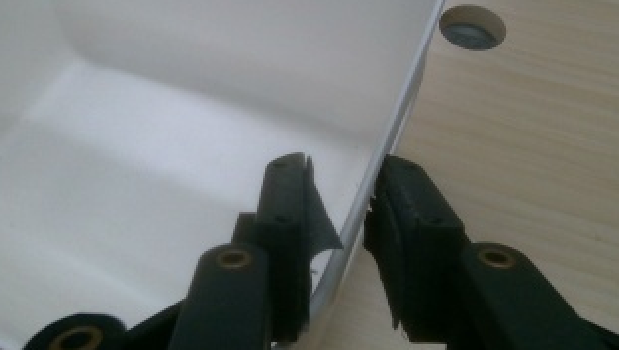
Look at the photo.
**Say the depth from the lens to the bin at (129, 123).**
roughly 274 millimetres

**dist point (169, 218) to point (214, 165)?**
roughly 41 millimetres

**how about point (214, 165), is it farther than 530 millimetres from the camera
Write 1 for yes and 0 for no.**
0

